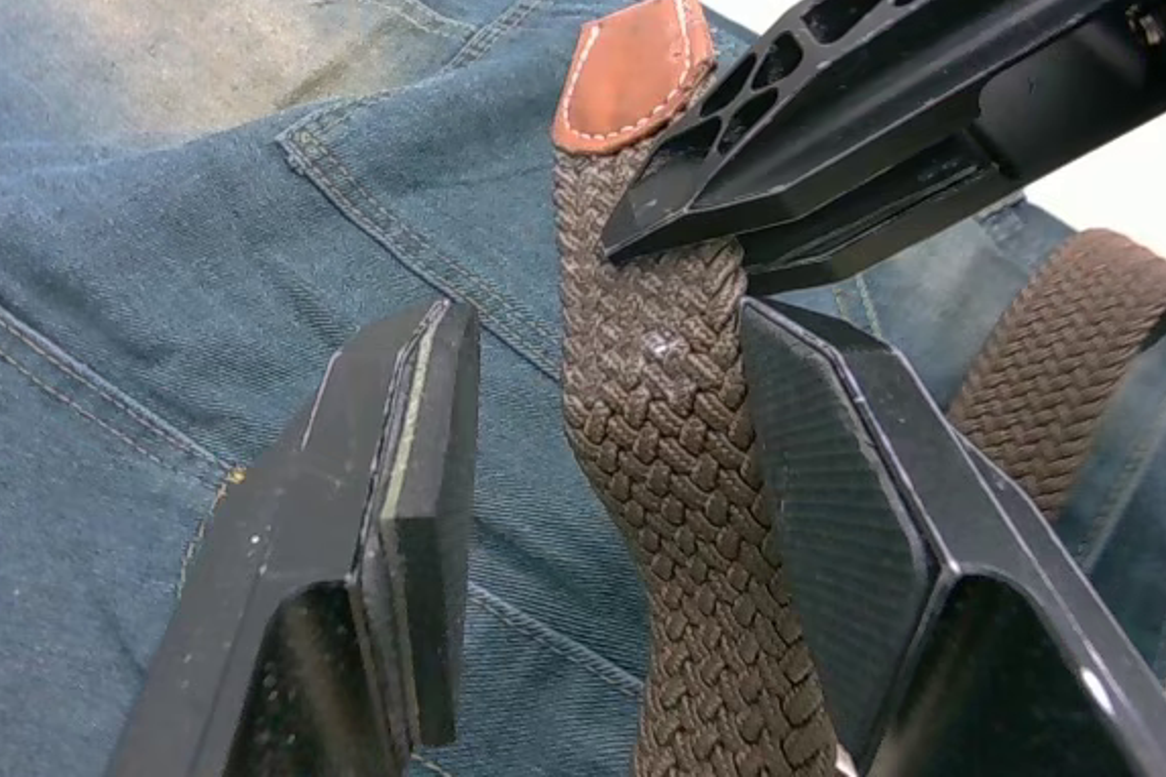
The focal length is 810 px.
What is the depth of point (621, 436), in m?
0.107
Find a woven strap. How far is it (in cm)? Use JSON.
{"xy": [1044, 379], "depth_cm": 18.2}
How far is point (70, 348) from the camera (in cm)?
23.3
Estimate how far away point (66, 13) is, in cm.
30.2
